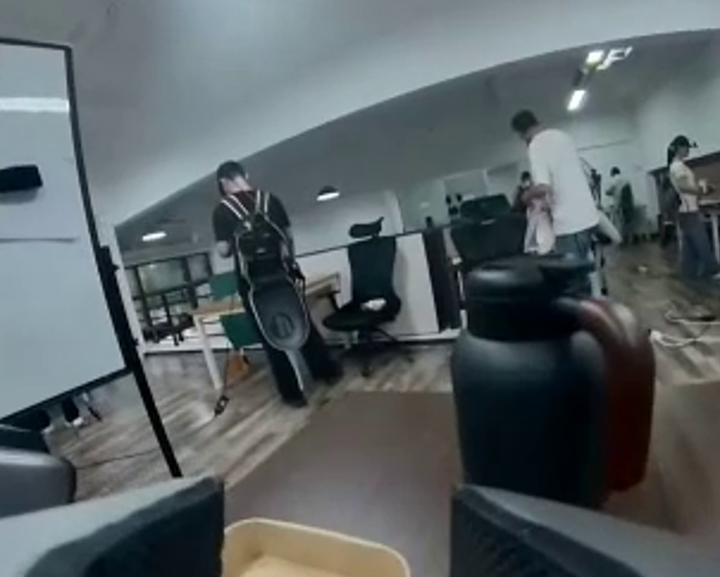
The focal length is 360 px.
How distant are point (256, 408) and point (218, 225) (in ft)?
4.382

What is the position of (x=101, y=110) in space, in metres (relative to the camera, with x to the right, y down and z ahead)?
(-3.504, -2.522, 3.999)

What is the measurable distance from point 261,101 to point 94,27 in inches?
70.24

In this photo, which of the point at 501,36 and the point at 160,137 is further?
the point at 160,137

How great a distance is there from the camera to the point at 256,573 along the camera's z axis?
0.799 feet

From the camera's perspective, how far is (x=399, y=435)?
1.490 ft

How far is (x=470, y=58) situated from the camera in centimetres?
251.6

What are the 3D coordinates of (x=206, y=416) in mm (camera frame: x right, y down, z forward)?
(-1162, 965, 2468)

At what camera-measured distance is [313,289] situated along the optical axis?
2.907m

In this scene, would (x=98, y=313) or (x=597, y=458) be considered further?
(x=98, y=313)

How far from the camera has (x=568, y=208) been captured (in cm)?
237.8

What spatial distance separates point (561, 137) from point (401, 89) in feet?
4.265

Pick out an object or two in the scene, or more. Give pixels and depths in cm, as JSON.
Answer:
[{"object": "black jug", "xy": [544, 377], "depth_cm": 21.1}]

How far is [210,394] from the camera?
294.1 cm

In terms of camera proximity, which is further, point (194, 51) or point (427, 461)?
point (194, 51)

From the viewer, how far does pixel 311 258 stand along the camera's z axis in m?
3.427

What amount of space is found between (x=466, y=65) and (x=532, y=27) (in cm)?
59.0

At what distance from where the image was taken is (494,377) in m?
0.234
